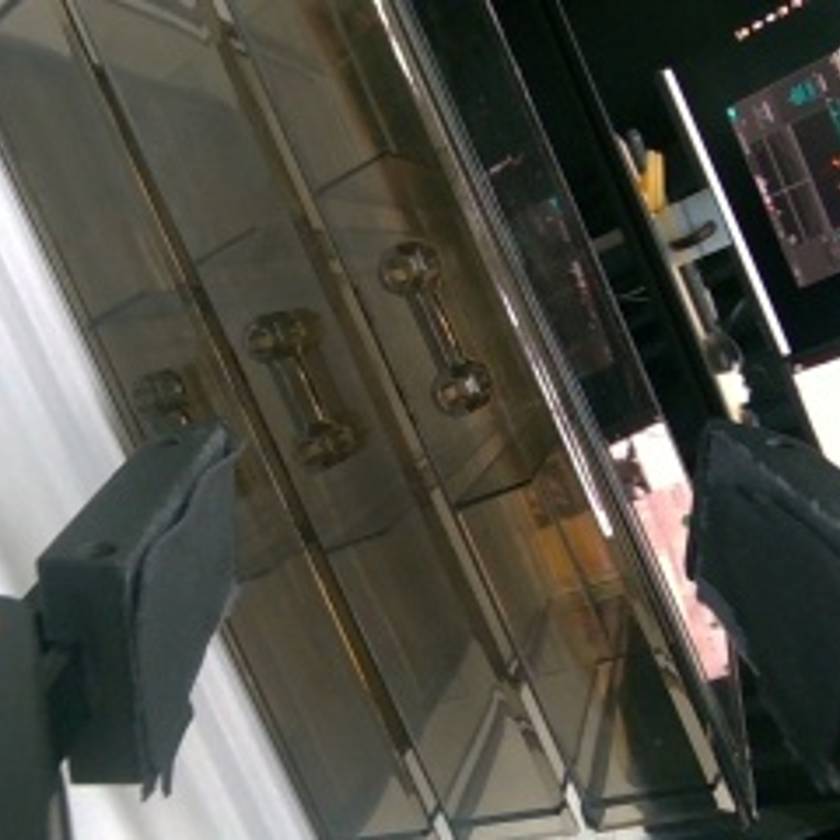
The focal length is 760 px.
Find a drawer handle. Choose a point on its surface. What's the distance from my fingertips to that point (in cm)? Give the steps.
Where the fingertips would meet: at (457, 464), depth ≈ 11.2 cm
Drawer handle: at (411, 260), depth ≈ 15.2 cm
Forward = object depth - fingertip depth = 15.2 - 11.2 = 4.0 cm
Right of the fingertips ≈ -0.6 cm
Down from the fingertips ≈ -3.8 cm
Total distance = √(forward² + right² + down²) = √(4.0² + (-0.6)² + (-3.8)²) = 5.5 cm
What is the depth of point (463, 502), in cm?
16.0
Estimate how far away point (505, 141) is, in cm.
25.8
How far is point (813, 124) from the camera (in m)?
1.376
